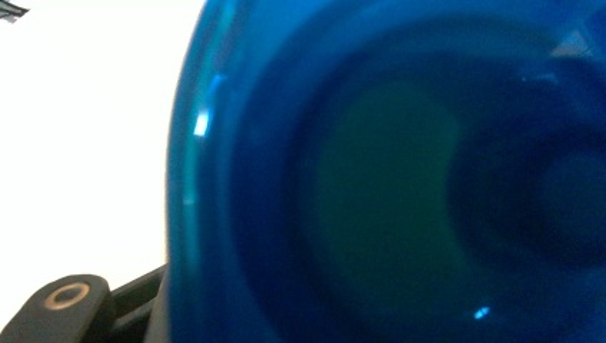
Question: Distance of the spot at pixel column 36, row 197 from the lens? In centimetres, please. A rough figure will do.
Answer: 24 centimetres

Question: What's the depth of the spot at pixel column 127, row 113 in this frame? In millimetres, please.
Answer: 245 millimetres

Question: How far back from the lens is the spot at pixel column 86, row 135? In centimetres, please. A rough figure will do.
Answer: 24 centimetres

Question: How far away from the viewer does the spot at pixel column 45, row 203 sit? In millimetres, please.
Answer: 239 millimetres

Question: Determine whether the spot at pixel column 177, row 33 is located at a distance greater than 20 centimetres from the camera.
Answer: Yep

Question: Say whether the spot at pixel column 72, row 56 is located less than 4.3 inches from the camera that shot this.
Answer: Nope

